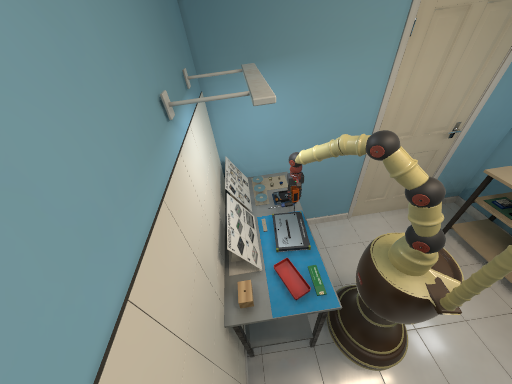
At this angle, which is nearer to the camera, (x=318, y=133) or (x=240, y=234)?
(x=240, y=234)

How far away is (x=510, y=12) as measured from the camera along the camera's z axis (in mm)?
1252

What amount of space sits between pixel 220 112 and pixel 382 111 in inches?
49.65

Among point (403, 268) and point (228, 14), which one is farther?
point (228, 14)

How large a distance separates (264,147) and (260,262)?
0.935 meters

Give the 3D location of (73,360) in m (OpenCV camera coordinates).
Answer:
(-0.219, 0.203, 0.238)

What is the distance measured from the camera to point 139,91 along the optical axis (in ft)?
1.632

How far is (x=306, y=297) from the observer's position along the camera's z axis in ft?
3.314

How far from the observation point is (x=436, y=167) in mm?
2036

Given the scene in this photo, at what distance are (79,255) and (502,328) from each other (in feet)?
8.530

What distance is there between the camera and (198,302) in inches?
26.27

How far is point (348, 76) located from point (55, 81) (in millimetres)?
1582

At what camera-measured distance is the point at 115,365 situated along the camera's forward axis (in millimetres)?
289

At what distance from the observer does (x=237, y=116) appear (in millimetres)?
1474

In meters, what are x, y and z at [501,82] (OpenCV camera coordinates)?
(1.895, -0.845, 1.529)

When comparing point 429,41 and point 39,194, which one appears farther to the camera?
point 429,41

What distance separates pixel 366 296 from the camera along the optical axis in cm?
104.6

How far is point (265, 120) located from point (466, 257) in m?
2.320

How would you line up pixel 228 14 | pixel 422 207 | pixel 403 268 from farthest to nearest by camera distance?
pixel 228 14
pixel 403 268
pixel 422 207

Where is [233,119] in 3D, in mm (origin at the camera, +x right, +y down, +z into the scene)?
(-169, -543, 1486)

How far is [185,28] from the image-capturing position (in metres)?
1.123

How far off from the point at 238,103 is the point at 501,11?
1.743m

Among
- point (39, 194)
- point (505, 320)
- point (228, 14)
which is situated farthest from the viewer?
point (505, 320)
